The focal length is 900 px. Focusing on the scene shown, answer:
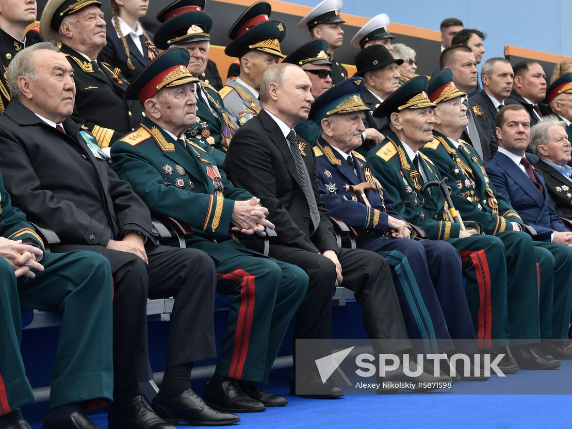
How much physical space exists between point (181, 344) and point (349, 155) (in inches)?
69.8

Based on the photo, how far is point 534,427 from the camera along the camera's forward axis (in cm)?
294

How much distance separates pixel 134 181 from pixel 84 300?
0.89 metres

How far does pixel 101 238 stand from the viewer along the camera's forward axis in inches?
124

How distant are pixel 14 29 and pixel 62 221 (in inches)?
52.6

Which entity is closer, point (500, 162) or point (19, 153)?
point (19, 153)

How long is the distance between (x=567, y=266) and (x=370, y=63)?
1.88 meters

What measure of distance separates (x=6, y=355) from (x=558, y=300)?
11.1 ft

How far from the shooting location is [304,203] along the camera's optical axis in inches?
160

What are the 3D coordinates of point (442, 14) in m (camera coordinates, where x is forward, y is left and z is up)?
(8.57, -1.49, 1.90)

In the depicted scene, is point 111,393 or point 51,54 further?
point 51,54

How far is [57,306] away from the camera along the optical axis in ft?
9.32

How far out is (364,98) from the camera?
5.90m

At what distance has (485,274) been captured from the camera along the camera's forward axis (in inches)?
175

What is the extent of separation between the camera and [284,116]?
4.22m

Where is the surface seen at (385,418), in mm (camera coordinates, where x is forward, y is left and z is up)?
(3155, -346, -713)

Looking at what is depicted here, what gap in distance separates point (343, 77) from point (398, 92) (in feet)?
4.49

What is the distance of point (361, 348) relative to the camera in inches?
174

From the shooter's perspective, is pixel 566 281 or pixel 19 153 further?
pixel 566 281

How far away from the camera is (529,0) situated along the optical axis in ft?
31.7

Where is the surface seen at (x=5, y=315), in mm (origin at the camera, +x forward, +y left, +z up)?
(2554, 801, -288)

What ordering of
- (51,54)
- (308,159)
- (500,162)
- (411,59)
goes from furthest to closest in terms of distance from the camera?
(411,59), (500,162), (308,159), (51,54)

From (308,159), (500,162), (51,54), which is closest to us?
(51,54)
